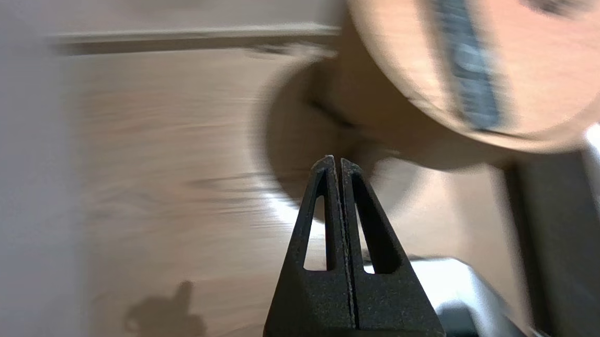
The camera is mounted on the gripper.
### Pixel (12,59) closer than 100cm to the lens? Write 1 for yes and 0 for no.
1

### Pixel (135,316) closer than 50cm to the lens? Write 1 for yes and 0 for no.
0

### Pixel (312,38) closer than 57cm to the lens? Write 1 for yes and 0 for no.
0

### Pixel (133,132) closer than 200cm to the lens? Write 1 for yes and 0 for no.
1

